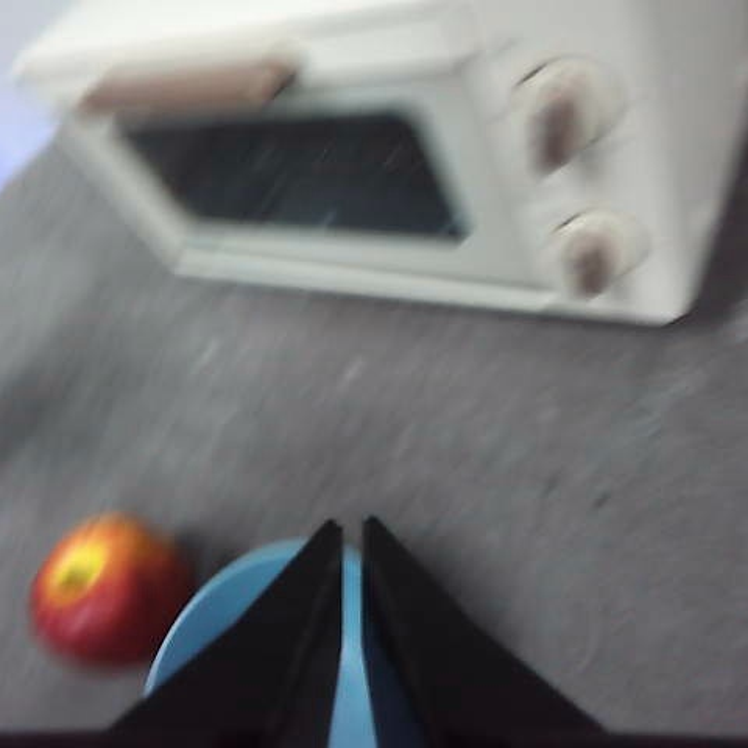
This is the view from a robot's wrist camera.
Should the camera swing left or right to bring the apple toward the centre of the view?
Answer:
left
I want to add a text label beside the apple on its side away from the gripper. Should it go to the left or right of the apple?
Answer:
left
